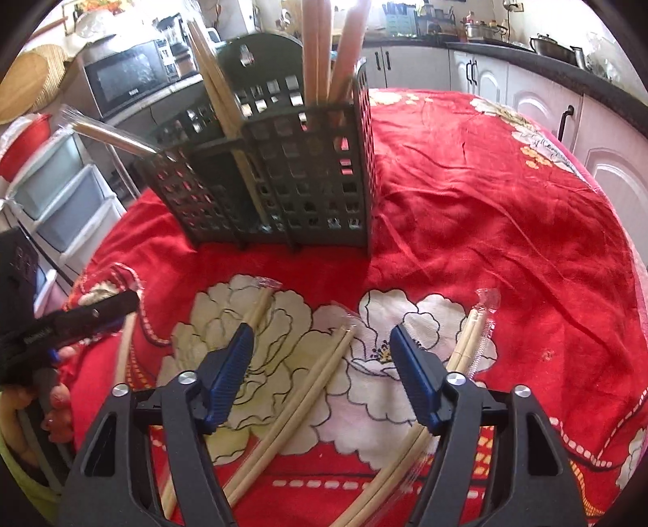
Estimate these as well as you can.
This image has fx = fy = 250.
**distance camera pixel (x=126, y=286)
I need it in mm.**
213 mm

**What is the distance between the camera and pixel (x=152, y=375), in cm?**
13.9 cm

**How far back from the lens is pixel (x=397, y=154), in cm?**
24.6 cm

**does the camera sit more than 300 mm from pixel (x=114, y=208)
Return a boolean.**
true

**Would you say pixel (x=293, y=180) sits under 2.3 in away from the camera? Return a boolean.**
false

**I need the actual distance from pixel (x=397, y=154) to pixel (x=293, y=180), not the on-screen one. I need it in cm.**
16.0 cm

